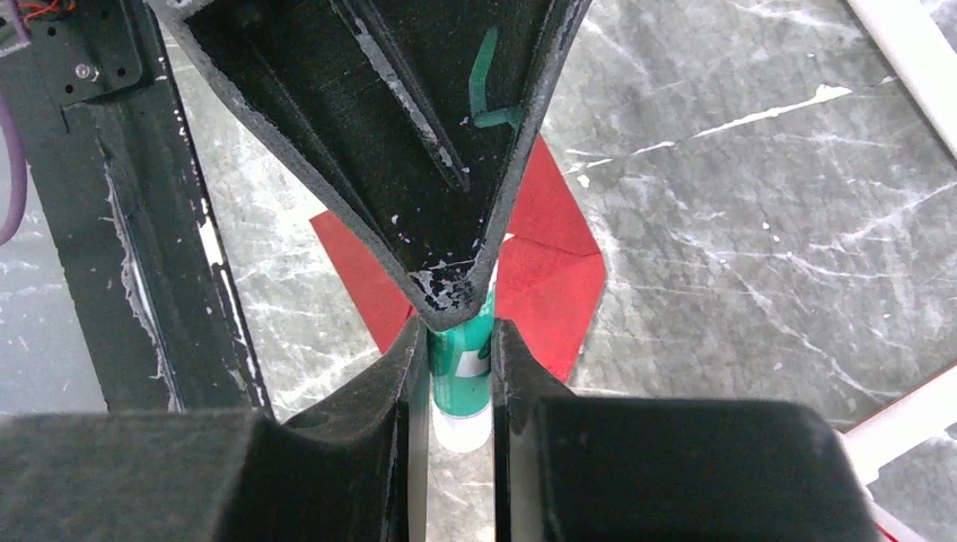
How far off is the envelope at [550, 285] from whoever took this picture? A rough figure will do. 13 inches
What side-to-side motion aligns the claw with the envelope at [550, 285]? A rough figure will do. Right 2 inches
